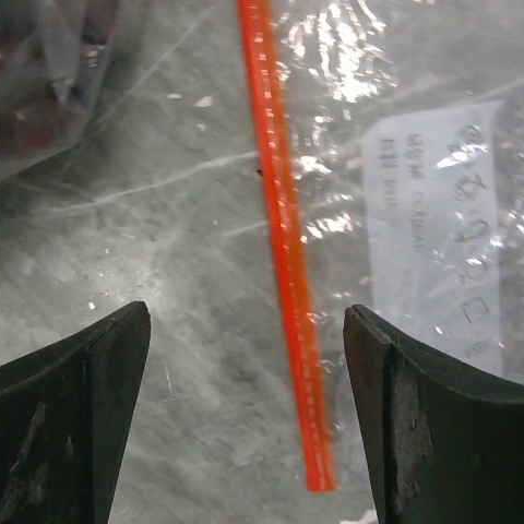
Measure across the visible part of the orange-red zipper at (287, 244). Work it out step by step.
Actual size ≈ 1.3 cm
Edge pixels: (272, 247), (302, 243)
Size in the image = sqrt((302 - 272)^2 + (247 - 243)^2) = 30 px
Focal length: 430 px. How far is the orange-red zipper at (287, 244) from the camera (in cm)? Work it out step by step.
Depth = focal length * actual size / size in the image = 430 * 1.3 / 30 = 18.6 cm
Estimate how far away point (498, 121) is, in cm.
17.1
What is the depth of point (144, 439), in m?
0.198
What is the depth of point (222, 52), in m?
0.176
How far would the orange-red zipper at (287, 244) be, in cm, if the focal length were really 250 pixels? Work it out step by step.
Depth = focal length * actual size / size in the image = 250 * 1.3 / 30 = 10.8 cm
